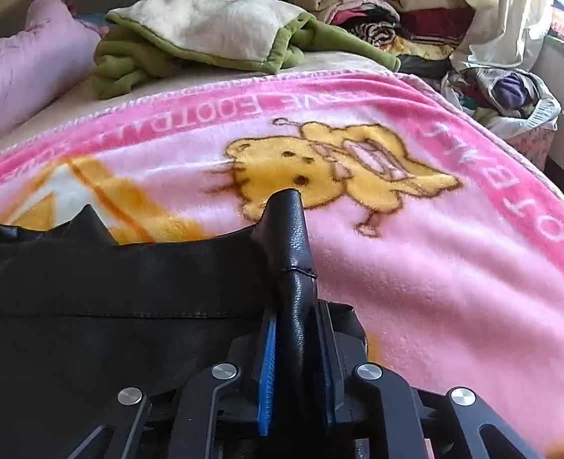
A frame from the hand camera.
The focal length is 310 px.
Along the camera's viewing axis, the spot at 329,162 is 27 cm out.
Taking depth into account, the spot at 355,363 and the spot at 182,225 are 17 cm apart.
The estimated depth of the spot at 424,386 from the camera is 12 cm.
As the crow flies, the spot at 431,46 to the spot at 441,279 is 144 cm.
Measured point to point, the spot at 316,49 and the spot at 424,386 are 80 cm apart.
